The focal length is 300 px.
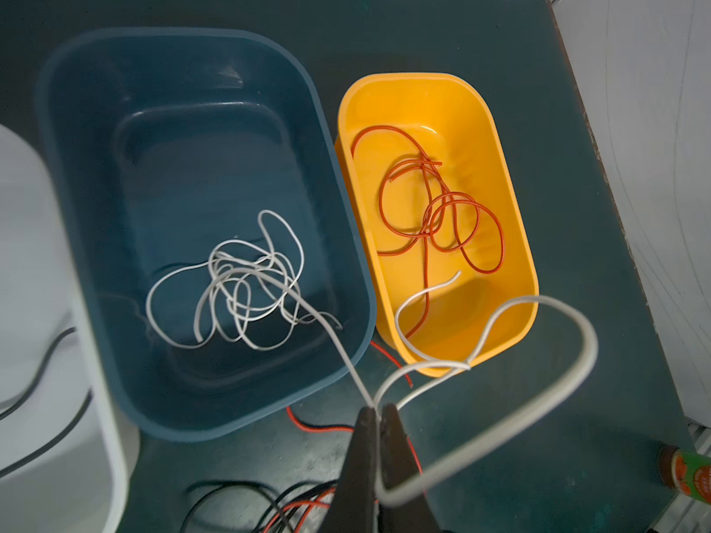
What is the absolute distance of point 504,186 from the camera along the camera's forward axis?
0.935 feet

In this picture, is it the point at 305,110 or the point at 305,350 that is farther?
the point at 305,350

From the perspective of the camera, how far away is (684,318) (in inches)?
17.49

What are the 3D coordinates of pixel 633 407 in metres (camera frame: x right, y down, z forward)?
(0.390, 0.184, 0.399)

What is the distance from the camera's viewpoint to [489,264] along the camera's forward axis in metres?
0.321

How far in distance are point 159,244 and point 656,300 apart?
27.46 inches

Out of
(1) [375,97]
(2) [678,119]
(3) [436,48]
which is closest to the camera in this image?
(1) [375,97]

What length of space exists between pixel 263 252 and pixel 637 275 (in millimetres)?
540

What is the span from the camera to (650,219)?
44.6 centimetres

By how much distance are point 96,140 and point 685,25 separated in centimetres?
65.7

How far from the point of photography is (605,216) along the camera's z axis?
0.423 m

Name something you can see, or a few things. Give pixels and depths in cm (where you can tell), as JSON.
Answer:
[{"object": "blue tray", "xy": [68, 184], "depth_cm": 17.4}, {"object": "white cable", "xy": [591, 353]}]

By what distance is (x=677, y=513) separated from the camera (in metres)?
0.405

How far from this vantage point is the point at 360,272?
0.226 m

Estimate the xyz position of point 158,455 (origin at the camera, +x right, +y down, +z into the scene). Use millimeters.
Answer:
(-142, 129, 231)

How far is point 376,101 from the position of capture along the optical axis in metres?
0.272

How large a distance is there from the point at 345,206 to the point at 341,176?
0.85 inches

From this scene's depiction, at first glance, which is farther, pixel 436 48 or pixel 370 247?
pixel 436 48
